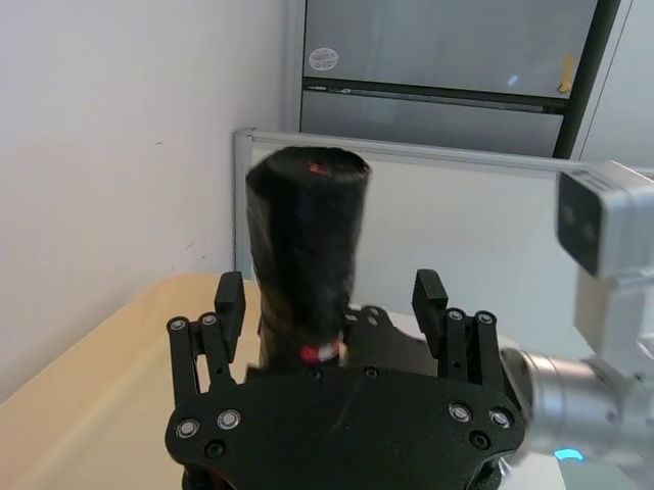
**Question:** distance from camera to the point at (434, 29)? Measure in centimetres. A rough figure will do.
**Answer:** 77

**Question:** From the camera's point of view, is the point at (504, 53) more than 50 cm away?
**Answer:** yes

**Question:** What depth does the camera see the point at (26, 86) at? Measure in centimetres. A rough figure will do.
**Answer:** 32

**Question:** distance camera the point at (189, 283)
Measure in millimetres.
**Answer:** 516

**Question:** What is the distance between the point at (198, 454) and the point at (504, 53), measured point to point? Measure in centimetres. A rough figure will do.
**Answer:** 87

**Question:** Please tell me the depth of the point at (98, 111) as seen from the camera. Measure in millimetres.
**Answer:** 399

